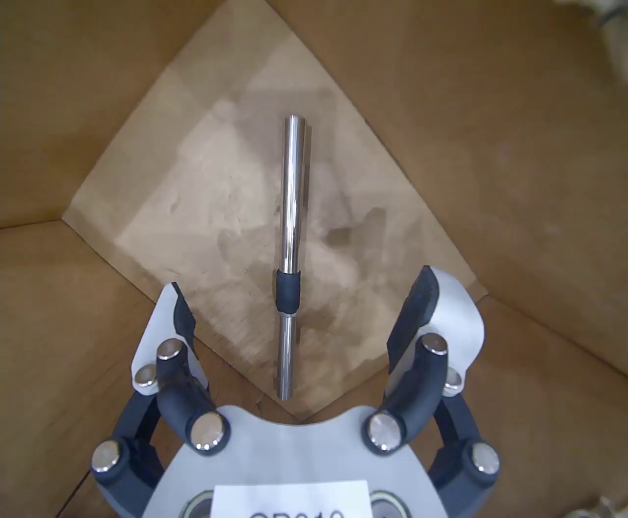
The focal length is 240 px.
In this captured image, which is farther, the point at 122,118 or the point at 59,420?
the point at 122,118

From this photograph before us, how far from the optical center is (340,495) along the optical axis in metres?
0.050

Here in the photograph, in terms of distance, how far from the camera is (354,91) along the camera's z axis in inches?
5.56

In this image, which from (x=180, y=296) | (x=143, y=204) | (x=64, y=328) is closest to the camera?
(x=180, y=296)

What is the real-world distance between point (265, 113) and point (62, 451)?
0.212m

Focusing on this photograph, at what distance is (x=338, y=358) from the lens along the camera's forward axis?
218 mm

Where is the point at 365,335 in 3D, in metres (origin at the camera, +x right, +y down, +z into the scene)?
(0.052, 0.068, 0.211)

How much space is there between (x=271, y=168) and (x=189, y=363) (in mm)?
132

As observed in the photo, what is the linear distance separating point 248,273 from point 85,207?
13.4 centimetres

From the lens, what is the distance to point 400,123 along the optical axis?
12.8 cm

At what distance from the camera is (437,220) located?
0.590 ft

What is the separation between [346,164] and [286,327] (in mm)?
134

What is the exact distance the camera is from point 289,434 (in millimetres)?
61

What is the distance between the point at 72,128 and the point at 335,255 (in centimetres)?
18.6

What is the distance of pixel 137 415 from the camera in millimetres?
73

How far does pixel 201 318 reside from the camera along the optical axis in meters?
0.205

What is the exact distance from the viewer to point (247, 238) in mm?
184

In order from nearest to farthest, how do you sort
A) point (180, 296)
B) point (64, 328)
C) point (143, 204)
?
point (180, 296) → point (64, 328) → point (143, 204)

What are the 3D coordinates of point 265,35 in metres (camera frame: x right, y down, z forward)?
(-0.025, -0.143, 0.142)

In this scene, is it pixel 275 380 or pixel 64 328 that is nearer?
pixel 64 328

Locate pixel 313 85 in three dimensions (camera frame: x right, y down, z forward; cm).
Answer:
(0.5, -11.4, 15.1)

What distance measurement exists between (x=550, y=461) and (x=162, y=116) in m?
0.285
